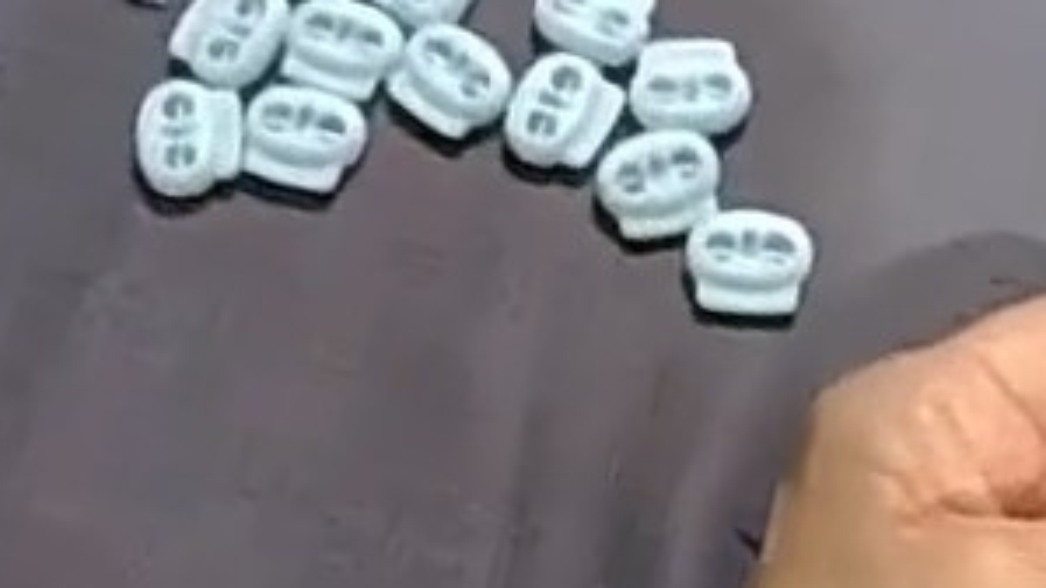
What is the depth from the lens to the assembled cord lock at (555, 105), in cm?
39.1
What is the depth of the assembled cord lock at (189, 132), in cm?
38.5
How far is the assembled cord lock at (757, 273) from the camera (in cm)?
38.0
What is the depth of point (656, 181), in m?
0.38
